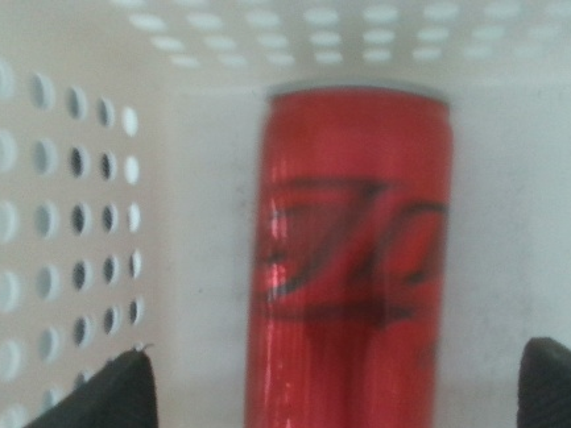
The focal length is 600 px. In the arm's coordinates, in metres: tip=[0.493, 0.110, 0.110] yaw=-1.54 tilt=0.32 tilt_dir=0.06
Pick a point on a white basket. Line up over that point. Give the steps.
White basket: at (13, 250)
Where the gripper would land: (333, 337)
Error right in the image ~ -0.072 m
Error up in the image ~ 0.029 m
Image right, in the arm's axes = (cos(yaw), sin(yaw)) = (cos(-1.54), sin(-1.54)) = (0.031, -1.000)
Image up, in the arm's axes = (-sin(yaw), cos(yaw)) = (1.000, 0.031)
Move = error right * image right + error up * image up = -0.072 * (0.031, -1.000) + 0.029 * (1.000, 0.031) = (0.027, 0.073) m
Target = tip + move = (0.493, 0.110) + (0.027, 0.073) = (0.520, 0.183) m
Length of the move = sqrt(0.027**2 + 0.073**2) = 0.078 m
Lined up before the move (within 0.02 m)? 0.078 >= 0.02, so no
